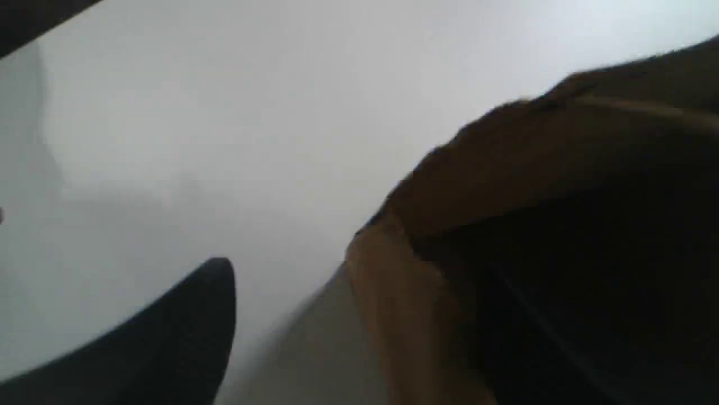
Input: Check whether the distance from the camera to the spot at pixel 58,296 is below 8 inches.
Output: no
Input: What is the depth value of the spot at pixel 225,306?
Output: 4.3 inches
Input: How far from the camera would you say the spot at pixel 454,104 is?
Output: 15.4 inches
Input: depth of the spot at pixel 177,205
Output: 14.5 inches
Input: From this vantage point, how far off is the spot at pixel 100,115?
Output: 14.9 inches
Input: The spot at pixel 29,336 — depth?
Output: 13.7 inches
